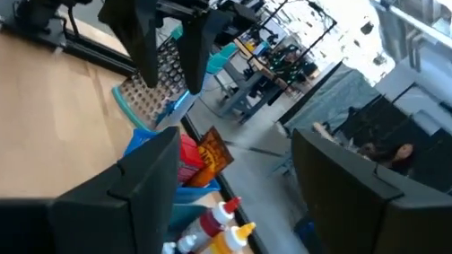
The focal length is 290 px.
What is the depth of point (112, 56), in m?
0.70
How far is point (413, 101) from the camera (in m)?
3.66
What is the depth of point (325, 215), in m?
0.08
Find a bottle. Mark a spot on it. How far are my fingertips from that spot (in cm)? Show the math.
Where the fingertips would meet: pixel (240, 140), depth ~ 10.9 cm
Bottle: pixel (208, 225), depth ~ 38.9 cm
Ahead = object depth - fingertip depth = 38.9 - 10.9 = 28.0 cm
Right of the fingertips ~ -1.6 cm
Down from the fingertips ~ 16.3 cm
Straight-line distance = sqrt(ahead**2 + right**2 + down**2) = sqrt(28.0**2 + (-1.6)**2 + 16.3**2) = 32.4 cm
